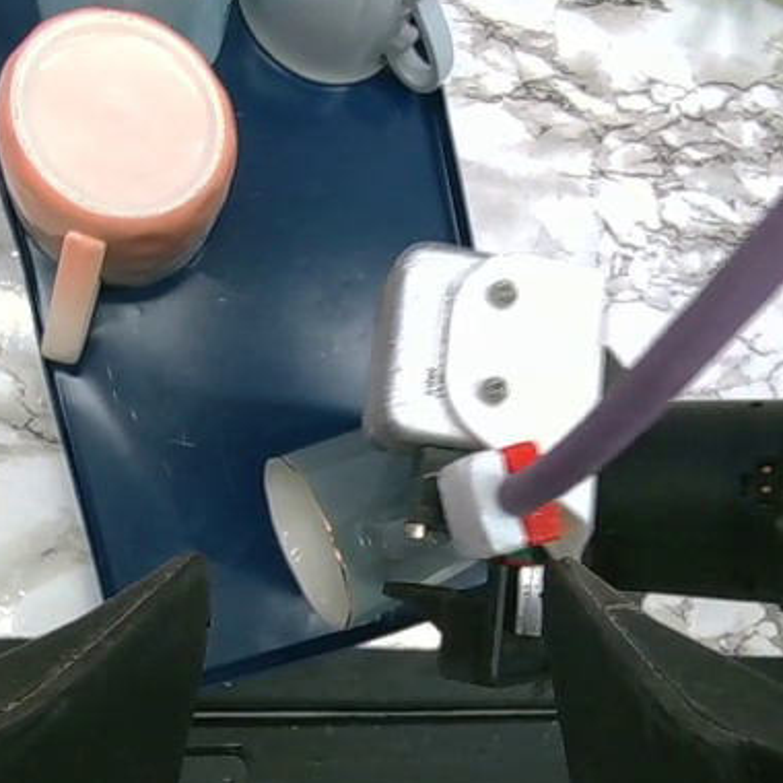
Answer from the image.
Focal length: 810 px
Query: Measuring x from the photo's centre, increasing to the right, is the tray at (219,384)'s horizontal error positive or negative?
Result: negative
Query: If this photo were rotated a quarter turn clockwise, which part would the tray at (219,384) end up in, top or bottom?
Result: top
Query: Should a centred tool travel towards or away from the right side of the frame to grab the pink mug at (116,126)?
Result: away from
